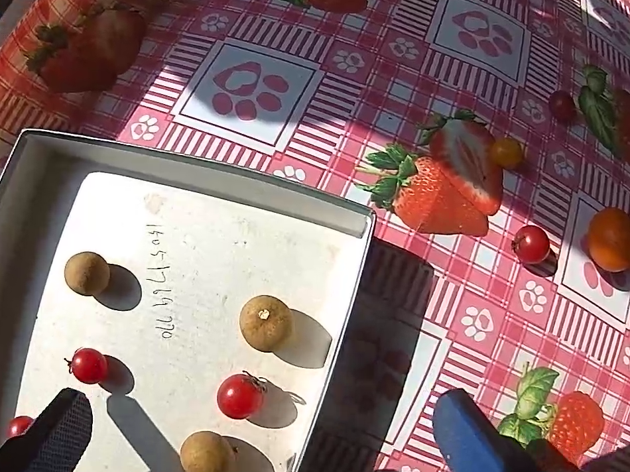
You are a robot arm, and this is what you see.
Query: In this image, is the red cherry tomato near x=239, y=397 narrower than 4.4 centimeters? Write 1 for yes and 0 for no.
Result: 1
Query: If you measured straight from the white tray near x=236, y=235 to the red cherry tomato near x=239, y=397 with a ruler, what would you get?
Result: 8.3 centimeters.
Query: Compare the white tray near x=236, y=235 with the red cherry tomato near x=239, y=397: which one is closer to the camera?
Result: The red cherry tomato.
